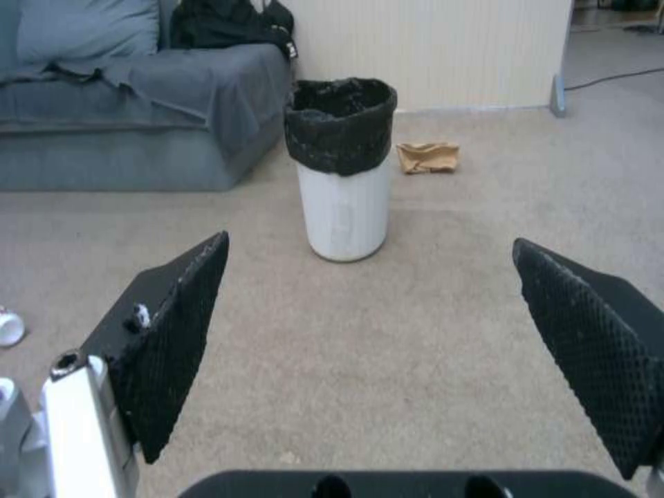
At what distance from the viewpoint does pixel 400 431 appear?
0.461 meters

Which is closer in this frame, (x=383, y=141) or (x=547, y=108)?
(x=383, y=141)

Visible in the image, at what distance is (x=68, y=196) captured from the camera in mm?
1204

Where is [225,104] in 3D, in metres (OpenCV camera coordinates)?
(-0.319, -0.330, 0.995)

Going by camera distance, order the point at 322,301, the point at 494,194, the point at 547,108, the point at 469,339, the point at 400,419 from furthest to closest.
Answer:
1. the point at 547,108
2. the point at 494,194
3. the point at 322,301
4. the point at 469,339
5. the point at 400,419

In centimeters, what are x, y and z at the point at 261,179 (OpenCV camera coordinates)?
(-24.7, -19.1, 116.4)

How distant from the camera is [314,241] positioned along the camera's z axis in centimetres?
77.8

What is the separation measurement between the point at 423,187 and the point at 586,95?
1.199m

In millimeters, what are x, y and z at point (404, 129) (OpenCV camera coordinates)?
(306, -396, 1447)

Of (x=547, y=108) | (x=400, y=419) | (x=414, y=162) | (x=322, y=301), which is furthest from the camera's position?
(x=547, y=108)

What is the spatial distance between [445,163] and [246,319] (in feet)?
2.430

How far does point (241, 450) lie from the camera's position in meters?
0.458

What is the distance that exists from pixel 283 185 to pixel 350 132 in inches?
20.35

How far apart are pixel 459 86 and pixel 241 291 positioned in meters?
1.320

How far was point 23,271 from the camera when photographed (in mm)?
843

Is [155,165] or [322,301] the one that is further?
[155,165]

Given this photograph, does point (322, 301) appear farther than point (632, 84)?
No

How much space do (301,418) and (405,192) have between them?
65.5cm

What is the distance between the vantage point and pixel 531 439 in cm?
43.9

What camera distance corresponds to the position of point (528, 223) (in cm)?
82.6

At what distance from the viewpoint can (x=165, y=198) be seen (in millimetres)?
1118

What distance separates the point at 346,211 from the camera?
2.332ft

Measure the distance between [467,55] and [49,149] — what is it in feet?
5.516
